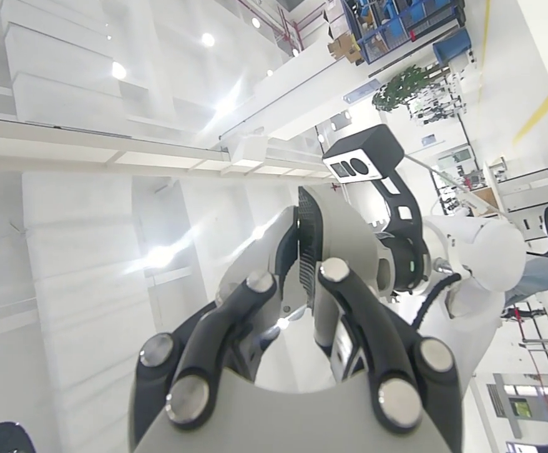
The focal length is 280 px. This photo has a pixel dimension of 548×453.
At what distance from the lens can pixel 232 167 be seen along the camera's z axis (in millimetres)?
5967

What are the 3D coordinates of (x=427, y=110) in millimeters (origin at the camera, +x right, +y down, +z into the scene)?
(3317, -2515, 5517)

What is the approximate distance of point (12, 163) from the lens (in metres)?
3.917

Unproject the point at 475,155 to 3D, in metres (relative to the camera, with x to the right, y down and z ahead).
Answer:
(4.155, -1.473, 5.262)

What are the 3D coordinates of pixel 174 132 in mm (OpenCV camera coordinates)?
(-1831, -1782, 5203)

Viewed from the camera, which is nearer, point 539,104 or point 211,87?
point 539,104

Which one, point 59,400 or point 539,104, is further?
point 59,400

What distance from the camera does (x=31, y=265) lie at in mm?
4085

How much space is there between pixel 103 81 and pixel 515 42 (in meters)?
5.248

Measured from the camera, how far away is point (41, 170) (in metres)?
4.104

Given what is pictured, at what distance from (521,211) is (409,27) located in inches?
123.51

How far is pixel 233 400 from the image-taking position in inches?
2.55

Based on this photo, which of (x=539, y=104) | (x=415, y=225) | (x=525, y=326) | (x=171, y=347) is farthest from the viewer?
(x=525, y=326)

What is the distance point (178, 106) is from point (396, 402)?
6060 mm

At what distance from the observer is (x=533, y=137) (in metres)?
2.721

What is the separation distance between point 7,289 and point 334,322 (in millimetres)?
5179

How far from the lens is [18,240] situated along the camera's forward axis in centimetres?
404.5

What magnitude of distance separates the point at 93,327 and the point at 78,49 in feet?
13.214

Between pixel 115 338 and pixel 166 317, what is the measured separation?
2.446 feet

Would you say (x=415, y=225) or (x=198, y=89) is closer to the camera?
(x=415, y=225)

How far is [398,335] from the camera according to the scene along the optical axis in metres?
0.074

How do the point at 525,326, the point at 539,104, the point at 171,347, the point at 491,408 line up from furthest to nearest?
the point at 491,408 > the point at 525,326 > the point at 539,104 > the point at 171,347

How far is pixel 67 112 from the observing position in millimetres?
3993
